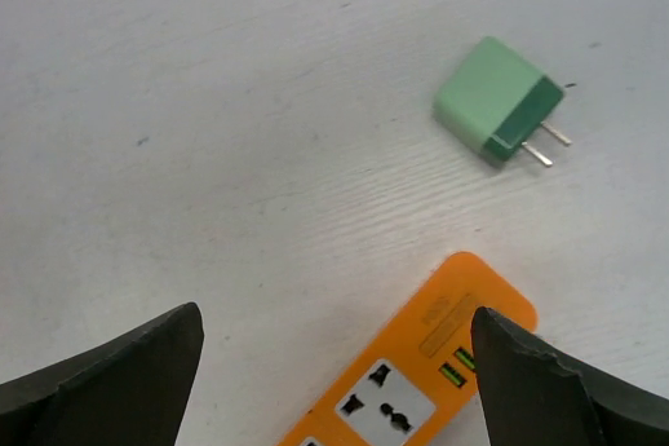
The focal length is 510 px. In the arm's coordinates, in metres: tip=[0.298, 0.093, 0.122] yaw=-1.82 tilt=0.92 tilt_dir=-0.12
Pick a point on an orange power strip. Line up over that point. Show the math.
Orange power strip: pixel (410, 382)
Where the gripper would land: (380, 301)
Error right in the image ≈ 0.017 m
Error up in the image ≈ -0.034 m
Image right, in the arm's axes = (cos(yaw), sin(yaw)) = (cos(-1.82), sin(-1.82)) = (-0.247, -0.969)
Image up, in the arm's axes = (-sin(yaw), cos(yaw)) = (0.969, -0.247)
Move = error right × image right + error up × image up = 0.017 × (-0.247, -0.969) + (-0.034) × (0.969, -0.247) = (-0.037, -0.008) m
Target = tip + move = (0.298, 0.093) + (-0.037, -0.008) = (0.261, 0.085) m
Distance to move = √((-0.037)² + (-0.008)²) = 0.038 m
Lined up before moving (within 0.02 m)? 0.038 ≥ 0.02, so no
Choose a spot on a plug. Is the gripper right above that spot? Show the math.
Plug: pixel (499, 97)
Where the gripper would land: (380, 301)
Error right in the image ≈ 0.055 m
Error up in the image ≈ 0.092 m
Image right, in the arm's axes = (cos(yaw), sin(yaw)) = (cos(-1.82), sin(-1.82)) = (-0.247, -0.969)
Image up, in the arm's axes = (-sin(yaw), cos(yaw)) = (0.969, -0.247)
Move = error right × image right + error up × image up = 0.055 × (-0.247, -0.969) + 0.092 × (0.969, -0.247) = (0.076, -0.076) m
Target = tip + move = (0.298, 0.093) + (0.076, -0.076) = (0.374, 0.017) m
Distance to move = √(0.076² + (-0.076)²) = 0.107 m
Lined up (within 0.02 m)? 0.107 ≥ 0.02, so no
